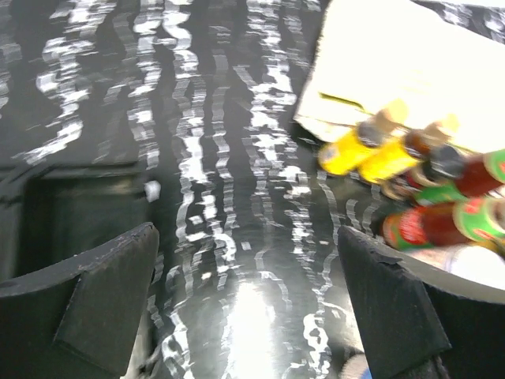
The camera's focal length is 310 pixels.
### Need depth of the yellow-capped sauce bottle at (342, 155) from the camera. Tell me briefly.
Depth: 36.5 centimeters.

### Determine the physical width of the yellow-capped sauce bottle at (342, 155). Tell me briefly.
About 3.5 centimeters, judging by the image.

